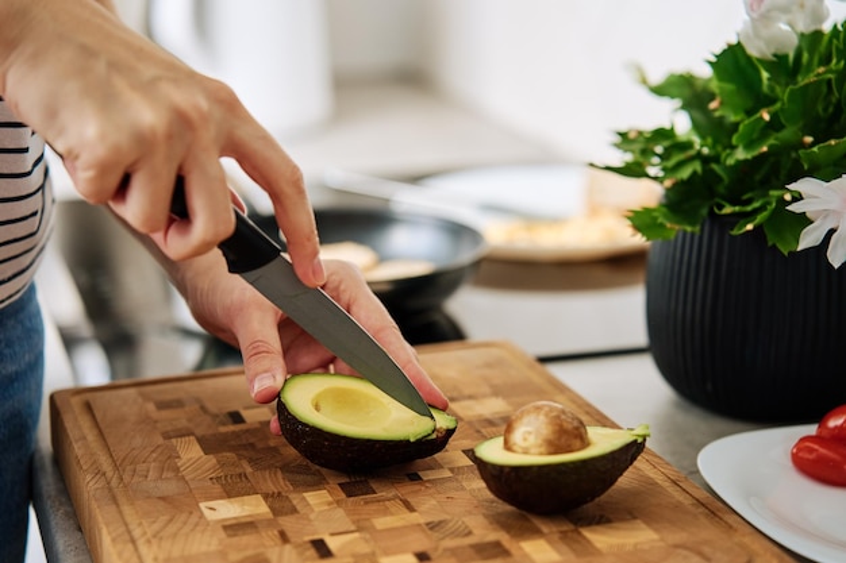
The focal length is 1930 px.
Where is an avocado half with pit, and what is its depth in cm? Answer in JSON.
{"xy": [557, 469], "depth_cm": 107.4}
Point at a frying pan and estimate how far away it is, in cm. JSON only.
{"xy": [403, 243], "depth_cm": 174.3}
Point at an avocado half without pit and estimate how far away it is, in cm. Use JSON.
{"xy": [356, 424], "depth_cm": 117.6}
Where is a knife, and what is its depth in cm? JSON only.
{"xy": [308, 304], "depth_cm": 118.4}
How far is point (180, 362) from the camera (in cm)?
150.1
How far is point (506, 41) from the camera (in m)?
2.591
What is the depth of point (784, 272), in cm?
126.1
